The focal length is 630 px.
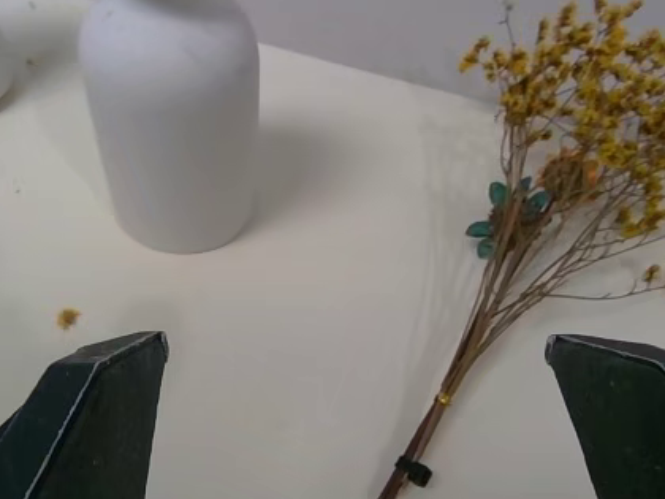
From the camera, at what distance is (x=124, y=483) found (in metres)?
0.08

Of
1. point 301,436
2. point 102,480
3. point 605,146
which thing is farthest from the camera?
point 605,146

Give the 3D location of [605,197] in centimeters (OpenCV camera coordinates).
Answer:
(16.0, -3.0, 37.3)

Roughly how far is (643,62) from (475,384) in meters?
0.19

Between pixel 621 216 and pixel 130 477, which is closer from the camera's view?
pixel 130 477

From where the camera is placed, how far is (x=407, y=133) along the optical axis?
411 mm

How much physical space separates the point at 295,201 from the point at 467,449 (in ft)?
0.55

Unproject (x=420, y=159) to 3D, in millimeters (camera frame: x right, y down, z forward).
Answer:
(55, -56, 395)

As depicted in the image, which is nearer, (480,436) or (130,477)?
(130,477)

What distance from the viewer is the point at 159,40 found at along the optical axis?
255 millimetres

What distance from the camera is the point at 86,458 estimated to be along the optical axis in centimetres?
6.8

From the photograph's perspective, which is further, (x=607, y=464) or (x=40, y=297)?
(x=40, y=297)

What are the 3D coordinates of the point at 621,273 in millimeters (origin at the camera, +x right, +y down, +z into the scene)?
(157, 13, 342)

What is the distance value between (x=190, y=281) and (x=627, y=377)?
0.26 metres

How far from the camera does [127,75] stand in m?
0.26

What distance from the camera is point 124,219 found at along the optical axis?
0.32 m

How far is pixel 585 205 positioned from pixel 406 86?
148 mm

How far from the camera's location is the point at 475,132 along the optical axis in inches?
16.37

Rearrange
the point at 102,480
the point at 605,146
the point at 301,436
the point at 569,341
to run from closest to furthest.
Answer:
the point at 102,480, the point at 569,341, the point at 301,436, the point at 605,146

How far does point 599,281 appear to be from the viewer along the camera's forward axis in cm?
33.8

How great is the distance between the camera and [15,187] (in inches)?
13.39

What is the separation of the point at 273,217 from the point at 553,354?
0.847ft

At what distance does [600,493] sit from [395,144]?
12.93 inches
